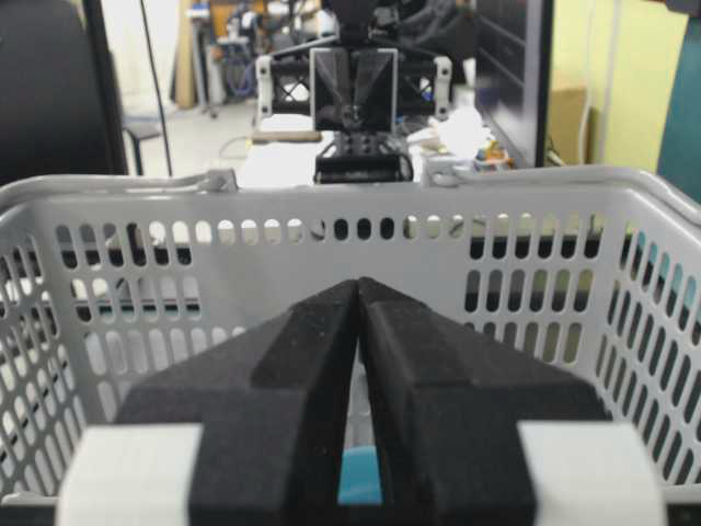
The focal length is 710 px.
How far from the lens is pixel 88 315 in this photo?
1.364 feet

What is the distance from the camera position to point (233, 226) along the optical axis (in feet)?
1.358

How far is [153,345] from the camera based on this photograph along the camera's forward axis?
16.27 inches

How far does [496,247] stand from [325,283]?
0.102 m

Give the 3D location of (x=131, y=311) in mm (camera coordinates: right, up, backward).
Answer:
(-125, -22, -414)

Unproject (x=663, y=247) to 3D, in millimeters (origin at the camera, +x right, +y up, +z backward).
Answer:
(161, 13, -361)

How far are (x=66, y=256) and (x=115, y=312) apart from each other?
4.4 centimetres

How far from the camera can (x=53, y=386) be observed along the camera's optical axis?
0.392 m

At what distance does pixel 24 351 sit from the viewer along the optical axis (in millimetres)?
378

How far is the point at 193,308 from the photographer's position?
420 millimetres

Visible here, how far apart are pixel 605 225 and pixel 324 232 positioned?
0.533 feet

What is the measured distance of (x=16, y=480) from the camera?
0.328 m

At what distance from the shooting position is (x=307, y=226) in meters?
0.412

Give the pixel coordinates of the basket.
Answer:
(330, 202)
